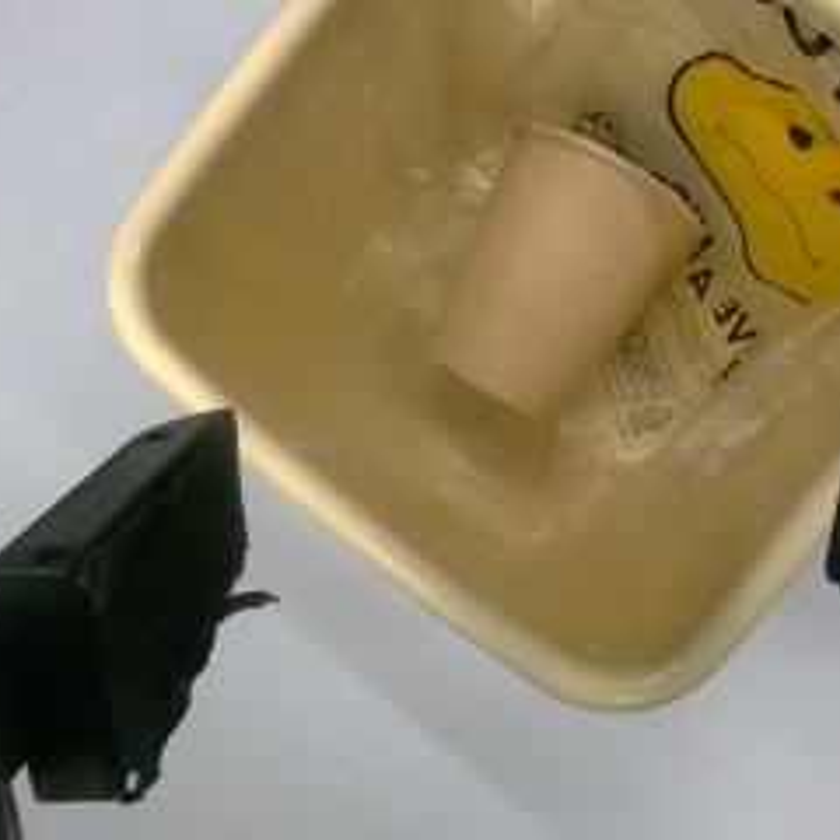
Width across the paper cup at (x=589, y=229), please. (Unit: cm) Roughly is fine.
6 centimeters.

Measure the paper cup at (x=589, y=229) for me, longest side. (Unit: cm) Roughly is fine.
8 centimeters.

